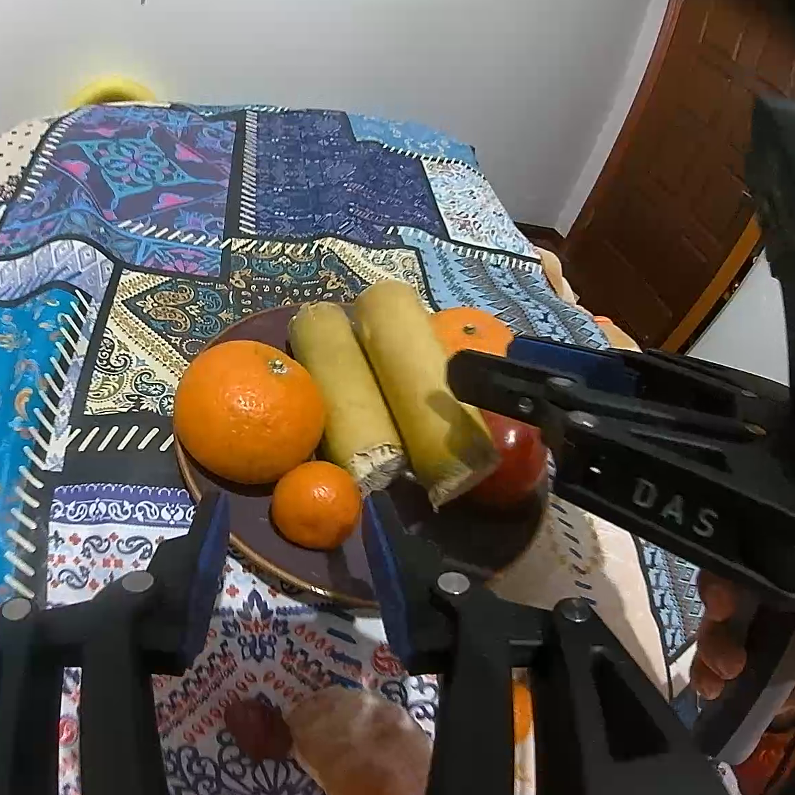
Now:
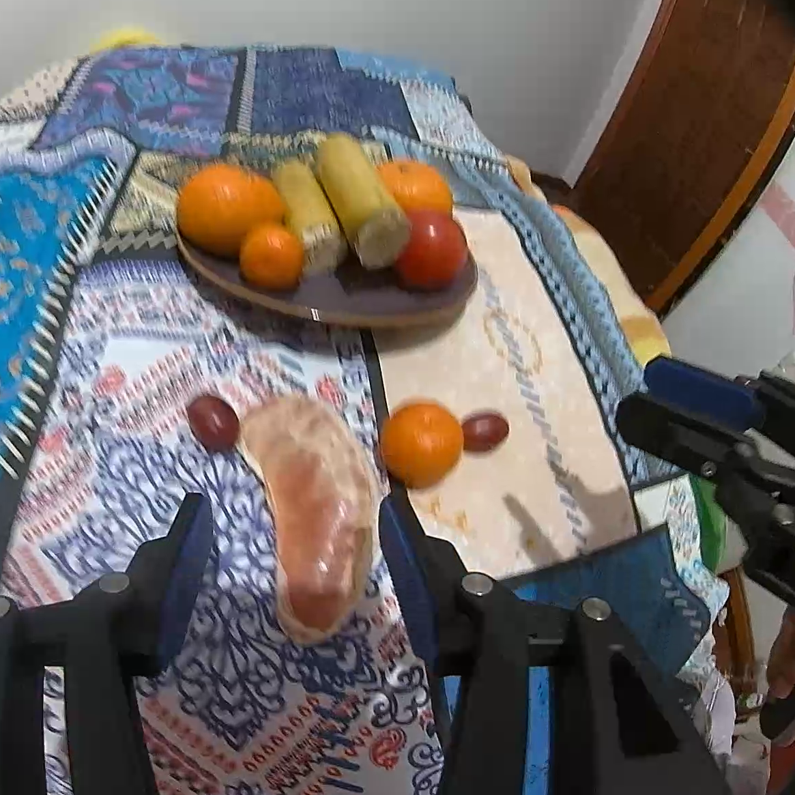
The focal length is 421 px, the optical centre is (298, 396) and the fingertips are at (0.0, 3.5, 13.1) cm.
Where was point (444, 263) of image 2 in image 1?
[525, 481]
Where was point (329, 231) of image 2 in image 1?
[389, 456]
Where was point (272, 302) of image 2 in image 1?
[318, 577]
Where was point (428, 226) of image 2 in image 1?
[508, 433]
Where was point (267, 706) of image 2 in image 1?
out of view
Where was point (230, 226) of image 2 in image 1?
[255, 460]
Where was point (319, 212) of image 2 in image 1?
[375, 422]
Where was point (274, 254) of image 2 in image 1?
[322, 513]
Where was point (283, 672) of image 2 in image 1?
out of view
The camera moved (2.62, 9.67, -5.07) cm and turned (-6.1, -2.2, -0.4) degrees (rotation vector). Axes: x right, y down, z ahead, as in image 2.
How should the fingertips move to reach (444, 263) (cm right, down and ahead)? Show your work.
In image 1: (525, 481)
Lens distortion: too large to triangulate
Estimated depth ≈ 21.8 cm
Right of the camera ≈ 8.2 cm
Down from the camera ≈ -7.4 cm
Offset = (right, down, depth) − fingertips = (8.2, -7.4, 21.8) − (0.0, 3.5, 13.1) = (8.2, -10.9, 8.7) cm
Would closing now pinch that exact spot? no
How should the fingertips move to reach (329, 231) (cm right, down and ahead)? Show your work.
In image 1: (389, 456)
Lens distortion: small
Corrected for the turn = (389, 456) rotated by (6.1, 2.2, 0.4) degrees = (405, 412)
Parallax in y = 412 − 231 = 181 px
Pixels from centre = 412 − 396 = 16 px
Depth = (focal length × move down − pixels from centre × move ahead) / parallax = (421 × 9.67 − 16 × (-5.07)) / 181 = (4071.07 − (-81.12)) / 181 = 4152.19 / 181 = 22.9 cm
Right of the camera ≈ 1.8 cm
Down from the camera ≈ -9.5 cm
Offset = (right, down, depth) − fingertips = (1.8, -9.5, 22.9) − (0.0, 3.5, 13.1) = (1.8, -13.0, 9.8) cm
Would closing now pinch that exact spot? no
